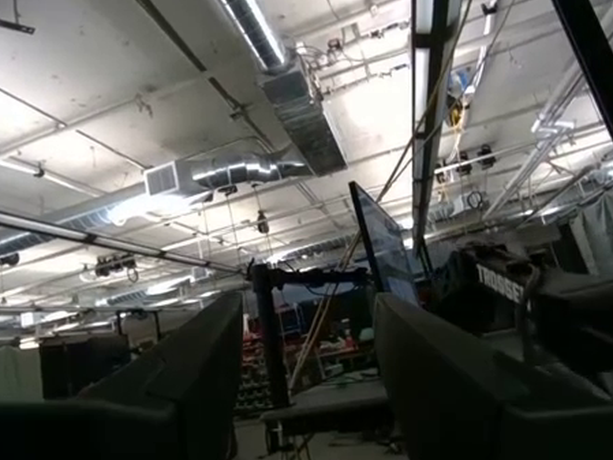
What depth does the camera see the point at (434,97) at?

2.40 m

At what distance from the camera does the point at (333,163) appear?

3.79 m

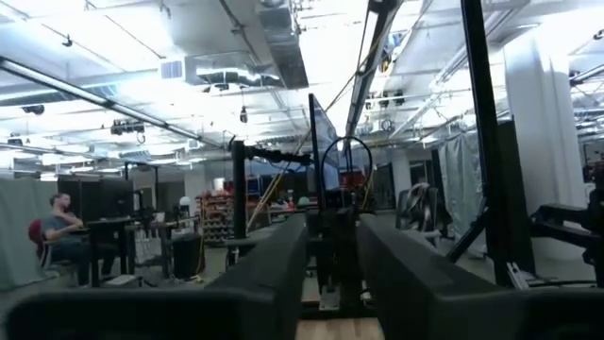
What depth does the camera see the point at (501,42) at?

3.90 m

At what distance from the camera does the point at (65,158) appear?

4.85 m

